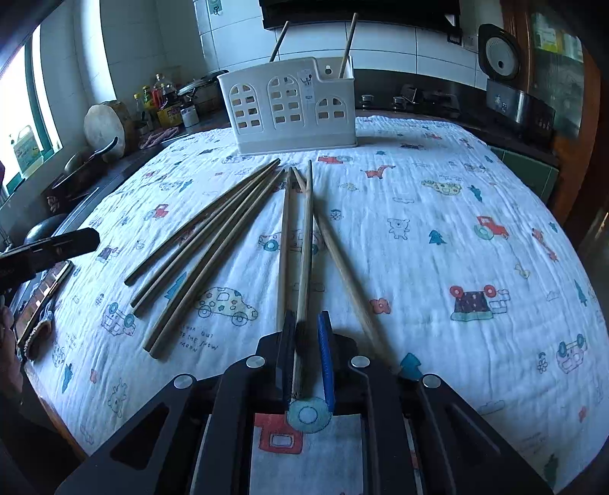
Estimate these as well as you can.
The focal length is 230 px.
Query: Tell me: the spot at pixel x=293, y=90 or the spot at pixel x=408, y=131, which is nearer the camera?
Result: The nearer one is the spot at pixel x=293, y=90.
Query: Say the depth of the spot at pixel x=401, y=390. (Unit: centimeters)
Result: Maybe 6.8 centimetres.
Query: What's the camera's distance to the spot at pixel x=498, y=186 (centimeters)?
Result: 22.1 centimetres or so.
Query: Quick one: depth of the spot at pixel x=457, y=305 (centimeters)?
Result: Roughly 12.8 centimetres from the viewpoint.
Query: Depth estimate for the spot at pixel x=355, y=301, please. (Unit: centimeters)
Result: It's 13.9 centimetres away.
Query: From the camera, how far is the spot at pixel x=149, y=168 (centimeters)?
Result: Roughly 43.0 centimetres from the viewpoint.
